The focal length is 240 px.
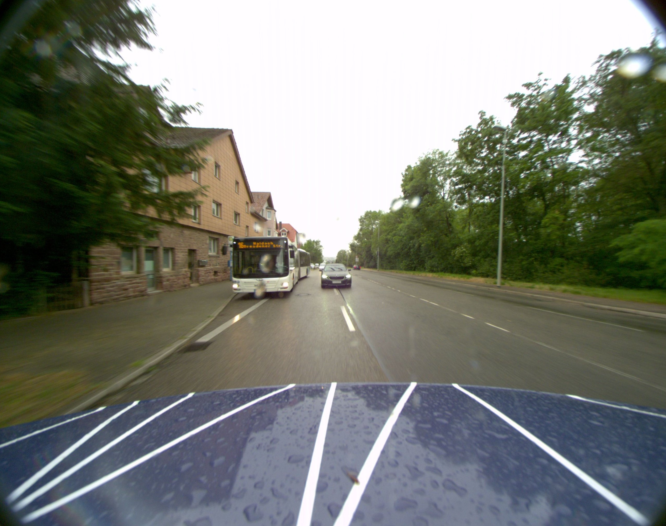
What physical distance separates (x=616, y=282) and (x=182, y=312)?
2393cm

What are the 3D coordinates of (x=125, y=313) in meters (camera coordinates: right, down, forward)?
(-6.58, 1.59, 7.54)

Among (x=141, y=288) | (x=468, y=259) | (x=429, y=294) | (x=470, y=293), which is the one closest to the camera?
(x=141, y=288)

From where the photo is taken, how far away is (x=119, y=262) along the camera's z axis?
9194mm

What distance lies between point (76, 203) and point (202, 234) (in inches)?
437

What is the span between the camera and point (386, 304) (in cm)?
886

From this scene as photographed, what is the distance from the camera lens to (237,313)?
838cm

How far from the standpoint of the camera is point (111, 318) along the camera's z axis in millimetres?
6801

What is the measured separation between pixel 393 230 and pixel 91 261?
44672 mm

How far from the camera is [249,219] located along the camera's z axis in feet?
78.4

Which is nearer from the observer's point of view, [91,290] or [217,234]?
[91,290]

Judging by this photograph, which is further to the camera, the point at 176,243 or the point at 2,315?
the point at 176,243

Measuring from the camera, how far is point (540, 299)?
435 inches

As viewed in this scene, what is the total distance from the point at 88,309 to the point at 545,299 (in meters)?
18.2

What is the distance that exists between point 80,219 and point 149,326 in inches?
115

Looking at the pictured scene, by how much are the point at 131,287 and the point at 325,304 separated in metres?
7.68

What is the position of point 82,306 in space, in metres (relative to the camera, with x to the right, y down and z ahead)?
(-7.84, 1.35, 7.43)

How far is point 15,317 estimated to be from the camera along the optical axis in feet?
19.0

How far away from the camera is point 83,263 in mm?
7572

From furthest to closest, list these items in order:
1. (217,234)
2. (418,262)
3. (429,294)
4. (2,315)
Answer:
(418,262), (217,234), (429,294), (2,315)

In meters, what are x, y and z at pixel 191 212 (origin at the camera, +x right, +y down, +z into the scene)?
(-3.70, -1.31, 6.21)

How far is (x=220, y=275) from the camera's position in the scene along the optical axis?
17.5 metres

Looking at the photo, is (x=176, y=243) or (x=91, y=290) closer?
(x=91, y=290)
